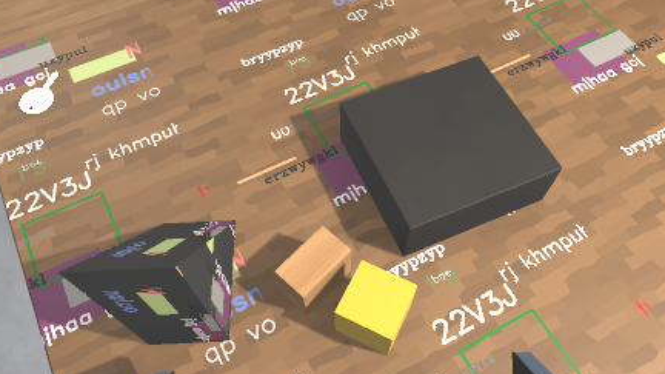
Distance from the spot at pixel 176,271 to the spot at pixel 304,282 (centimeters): 10.5 cm
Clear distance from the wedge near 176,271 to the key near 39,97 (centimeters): 15.6 cm
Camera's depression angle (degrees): 59 deg
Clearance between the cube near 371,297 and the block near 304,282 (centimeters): 1.1 cm
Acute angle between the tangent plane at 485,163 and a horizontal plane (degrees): 0 deg
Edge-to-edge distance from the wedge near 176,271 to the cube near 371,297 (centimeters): 7.2 cm
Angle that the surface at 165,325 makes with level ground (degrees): 90 deg
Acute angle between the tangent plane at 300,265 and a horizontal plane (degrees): 0 deg
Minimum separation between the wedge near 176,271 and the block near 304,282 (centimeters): 3.4 cm
